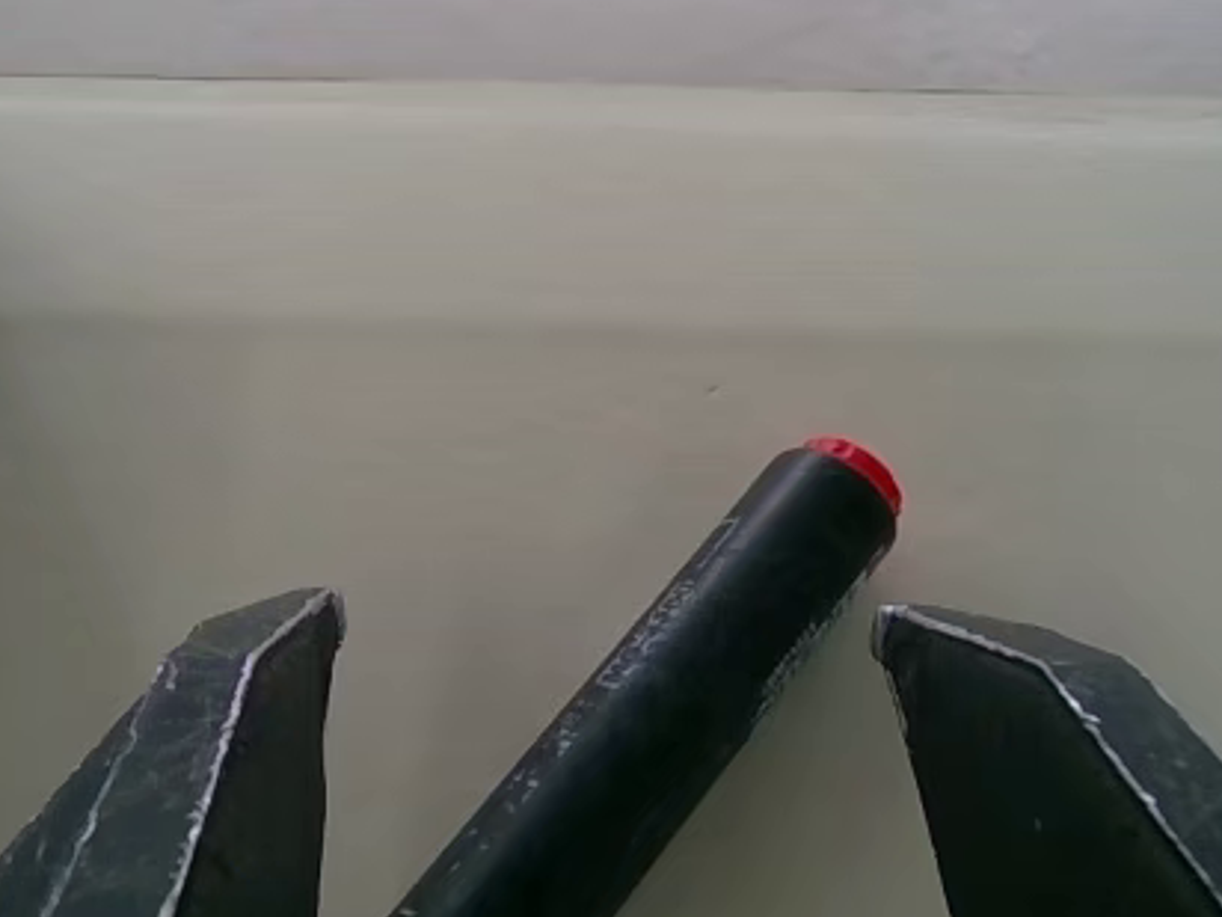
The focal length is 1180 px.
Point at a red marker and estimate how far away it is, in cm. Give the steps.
Location: (597, 776)
Opposite edges: (541, 740), (666, 845)
Size in pixels = sqrt((666 - 541)^2 + (845 - 740)^2) = 163 px
Actual size ≈ 1.8 cm
Depth = focal length * actual size / size in pixels = 1180 * 1.8 / 163 = 13.0 cm
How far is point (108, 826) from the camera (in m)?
0.064
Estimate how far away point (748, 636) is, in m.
0.136
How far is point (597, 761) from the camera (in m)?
0.128
